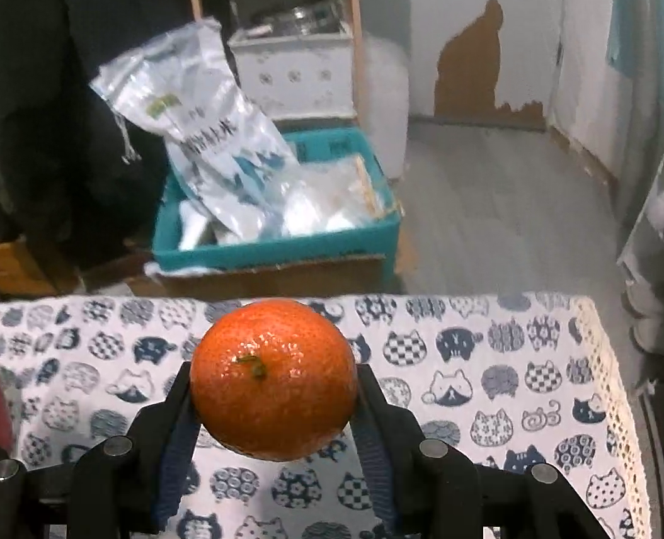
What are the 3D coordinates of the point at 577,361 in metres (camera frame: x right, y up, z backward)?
(0.256, -0.091, -0.335)

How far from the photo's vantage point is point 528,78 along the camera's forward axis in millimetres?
1384

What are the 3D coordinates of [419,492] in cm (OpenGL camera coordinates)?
(2.0, -4.5, -6.9)

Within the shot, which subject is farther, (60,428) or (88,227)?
(88,227)

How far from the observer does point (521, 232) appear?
1061mm

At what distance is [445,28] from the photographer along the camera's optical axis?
126.0 centimetres

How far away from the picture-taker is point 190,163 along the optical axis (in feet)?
1.740

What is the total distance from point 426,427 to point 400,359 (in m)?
0.070

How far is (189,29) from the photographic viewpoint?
1.582 ft

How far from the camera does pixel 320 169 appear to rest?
0.510 metres

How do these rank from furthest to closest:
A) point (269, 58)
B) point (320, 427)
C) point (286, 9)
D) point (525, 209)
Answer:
point (525, 209) → point (286, 9) → point (269, 58) → point (320, 427)

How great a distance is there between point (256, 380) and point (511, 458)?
1.010 ft

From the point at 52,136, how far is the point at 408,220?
904 millimetres

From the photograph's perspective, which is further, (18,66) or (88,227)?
(88,227)

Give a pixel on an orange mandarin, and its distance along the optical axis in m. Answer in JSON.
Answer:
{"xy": [274, 377], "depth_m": 0.087}

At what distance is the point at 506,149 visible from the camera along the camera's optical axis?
55.52 inches

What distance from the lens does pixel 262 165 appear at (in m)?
0.589

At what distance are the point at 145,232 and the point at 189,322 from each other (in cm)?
58.5
